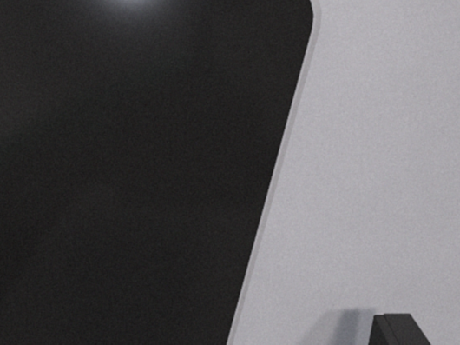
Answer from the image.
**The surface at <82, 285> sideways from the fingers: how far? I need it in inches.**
0.8 inches to the left

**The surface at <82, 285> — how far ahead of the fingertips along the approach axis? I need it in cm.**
About 0.6 centimetres

